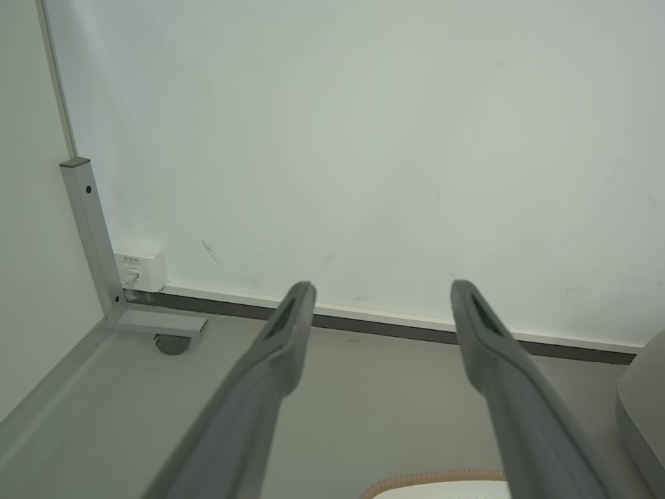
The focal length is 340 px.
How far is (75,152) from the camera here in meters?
0.584

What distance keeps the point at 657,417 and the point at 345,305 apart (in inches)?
24.22

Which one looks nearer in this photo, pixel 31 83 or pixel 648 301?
pixel 31 83

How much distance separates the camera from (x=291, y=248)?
739 millimetres

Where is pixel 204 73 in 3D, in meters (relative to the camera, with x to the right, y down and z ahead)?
(-0.217, -0.299, 0.610)

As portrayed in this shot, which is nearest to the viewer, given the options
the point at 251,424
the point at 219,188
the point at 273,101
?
the point at 251,424

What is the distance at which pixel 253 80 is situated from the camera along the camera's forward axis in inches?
23.75

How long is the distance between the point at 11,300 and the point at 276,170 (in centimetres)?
43.6

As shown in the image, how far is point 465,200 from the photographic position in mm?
641

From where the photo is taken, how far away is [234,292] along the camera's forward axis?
810 mm

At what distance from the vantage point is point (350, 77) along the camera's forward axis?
1.894 ft

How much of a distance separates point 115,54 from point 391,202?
21.42 inches

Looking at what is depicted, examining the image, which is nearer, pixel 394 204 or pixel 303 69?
pixel 303 69

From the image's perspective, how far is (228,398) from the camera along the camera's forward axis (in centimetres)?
6.9

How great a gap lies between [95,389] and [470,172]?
31.40 inches

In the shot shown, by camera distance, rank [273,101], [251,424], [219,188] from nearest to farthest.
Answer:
[251,424] → [273,101] → [219,188]

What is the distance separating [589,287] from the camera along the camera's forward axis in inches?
27.08

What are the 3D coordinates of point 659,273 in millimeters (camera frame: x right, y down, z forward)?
(726, 51, 648)

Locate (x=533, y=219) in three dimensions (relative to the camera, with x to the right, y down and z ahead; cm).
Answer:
(40.5, -6.2, 63.7)

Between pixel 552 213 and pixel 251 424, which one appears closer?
pixel 251 424

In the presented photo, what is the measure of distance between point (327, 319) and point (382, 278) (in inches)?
6.72

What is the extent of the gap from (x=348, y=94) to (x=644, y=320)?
856 millimetres

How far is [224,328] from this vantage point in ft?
2.627
